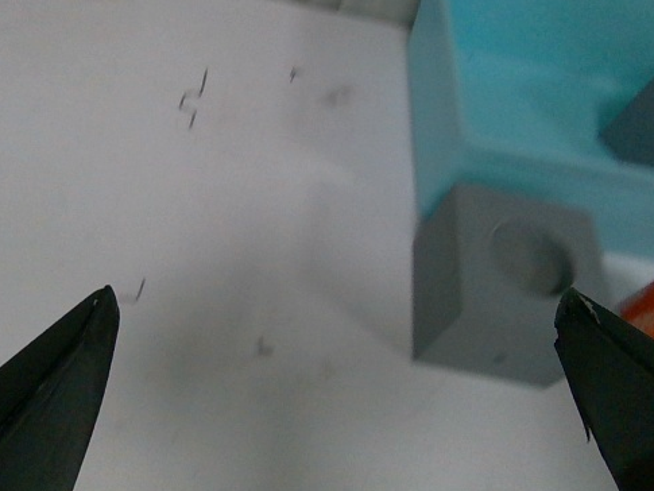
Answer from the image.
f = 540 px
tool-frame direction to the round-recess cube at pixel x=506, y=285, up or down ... Down.
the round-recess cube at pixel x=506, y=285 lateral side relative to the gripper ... Right.
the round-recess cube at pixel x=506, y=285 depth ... 297 mm.
